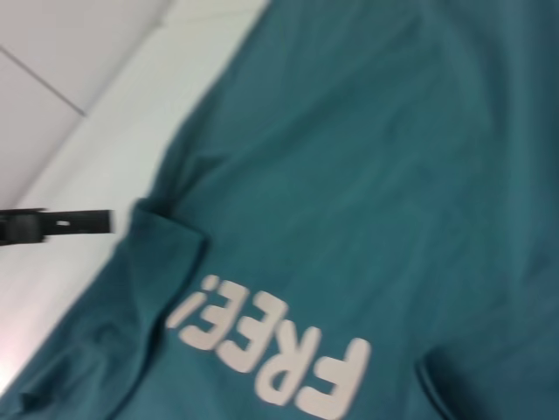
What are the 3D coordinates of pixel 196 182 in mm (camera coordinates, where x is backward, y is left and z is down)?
(-494, 82, -29)

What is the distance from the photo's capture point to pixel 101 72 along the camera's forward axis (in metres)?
0.834

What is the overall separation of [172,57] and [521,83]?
0.520m

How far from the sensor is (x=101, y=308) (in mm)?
460

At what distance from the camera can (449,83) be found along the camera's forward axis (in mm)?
370

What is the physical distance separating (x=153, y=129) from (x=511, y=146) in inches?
17.40

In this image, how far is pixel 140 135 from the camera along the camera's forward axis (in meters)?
0.651

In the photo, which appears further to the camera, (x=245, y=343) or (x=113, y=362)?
(x=113, y=362)

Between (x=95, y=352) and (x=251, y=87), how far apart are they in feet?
0.951

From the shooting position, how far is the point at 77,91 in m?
0.817

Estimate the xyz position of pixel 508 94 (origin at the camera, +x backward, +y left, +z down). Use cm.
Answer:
(-33.0, -13.9, -7.3)

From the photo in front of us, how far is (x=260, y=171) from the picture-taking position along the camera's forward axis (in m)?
0.447

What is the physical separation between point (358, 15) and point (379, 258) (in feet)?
0.888

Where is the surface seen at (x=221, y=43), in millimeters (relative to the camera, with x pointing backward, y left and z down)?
(-655, 77, -209)

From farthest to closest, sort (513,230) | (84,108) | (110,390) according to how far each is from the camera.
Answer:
(84,108)
(110,390)
(513,230)

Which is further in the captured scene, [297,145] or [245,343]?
[297,145]

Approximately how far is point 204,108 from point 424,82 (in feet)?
0.870

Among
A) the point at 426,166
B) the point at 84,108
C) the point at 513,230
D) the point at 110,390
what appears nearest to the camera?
the point at 513,230

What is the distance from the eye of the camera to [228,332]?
0.365 meters

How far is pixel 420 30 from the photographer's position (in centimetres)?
42.2

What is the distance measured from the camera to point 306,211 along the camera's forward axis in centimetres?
38.5

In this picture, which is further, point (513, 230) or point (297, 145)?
point (297, 145)

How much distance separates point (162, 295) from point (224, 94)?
0.242 meters
